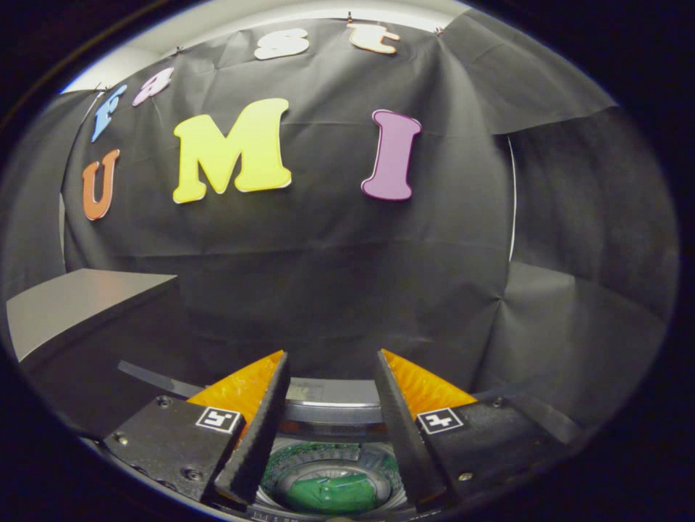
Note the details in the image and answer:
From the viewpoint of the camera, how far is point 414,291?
0.631 metres

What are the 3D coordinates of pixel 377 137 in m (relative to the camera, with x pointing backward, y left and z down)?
(-0.518, -0.081, -0.365)

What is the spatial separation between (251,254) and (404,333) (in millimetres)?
515

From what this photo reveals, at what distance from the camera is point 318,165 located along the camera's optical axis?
1.747ft

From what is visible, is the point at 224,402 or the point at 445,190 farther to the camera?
the point at 445,190

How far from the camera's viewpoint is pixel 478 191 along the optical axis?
1.697 feet

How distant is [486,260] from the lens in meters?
0.542

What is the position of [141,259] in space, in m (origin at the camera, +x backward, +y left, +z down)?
(-0.555, 0.695, -0.007)

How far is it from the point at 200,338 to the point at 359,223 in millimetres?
674

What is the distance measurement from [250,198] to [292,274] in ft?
0.840

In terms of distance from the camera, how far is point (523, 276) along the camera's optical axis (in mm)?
475

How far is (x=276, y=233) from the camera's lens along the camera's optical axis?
1.884 feet

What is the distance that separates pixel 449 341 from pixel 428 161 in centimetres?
58.3

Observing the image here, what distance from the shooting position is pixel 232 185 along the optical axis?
0.524 metres

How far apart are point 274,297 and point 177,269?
0.330 m

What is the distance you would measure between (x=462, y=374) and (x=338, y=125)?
89.6 centimetres

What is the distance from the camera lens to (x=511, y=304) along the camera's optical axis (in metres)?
0.500

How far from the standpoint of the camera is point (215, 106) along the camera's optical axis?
0.445 metres

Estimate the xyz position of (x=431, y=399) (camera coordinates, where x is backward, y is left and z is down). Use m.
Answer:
(-0.080, -0.038, 0.069)

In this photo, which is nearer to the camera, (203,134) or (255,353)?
(203,134)

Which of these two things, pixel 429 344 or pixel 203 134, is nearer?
pixel 203 134
